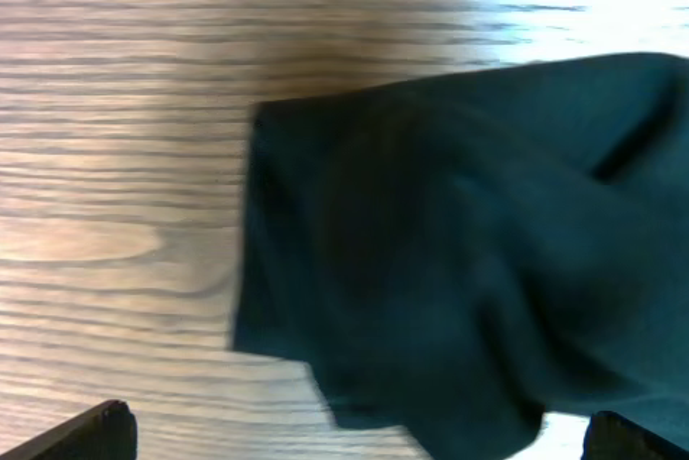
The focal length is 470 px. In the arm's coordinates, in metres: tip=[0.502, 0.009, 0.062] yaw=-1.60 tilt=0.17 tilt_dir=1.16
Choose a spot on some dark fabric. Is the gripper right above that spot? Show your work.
Dark fabric: pixel (639, 171)
Going straight down, the gripper lands at: (390, 293)
Error right in the picture ~ 0.065 m
Error up in the picture ~ 0.044 m
Picture right, in the arm's axes = (cos(yaw), sin(yaw)) = (cos(-1.60), sin(-1.60)) = (-0.029, -1.000)
Picture up, in the arm's axes = (-sin(yaw), cos(yaw)) = (1.000, -0.029)
Move = error right * picture right + error up * picture up = 0.065 * (-0.029, -1.000) + 0.044 * (1.000, -0.029) = (0.042, -0.066) m
Target = tip + move = (0.502, 0.009) + (0.042, -0.066) = (0.544, -0.057) m
Distance to move = sqrt(0.042**2 + (-0.066)**2) = 0.078 m
Lined up (within 0.02 m)? 0.078 >= 0.02, so no
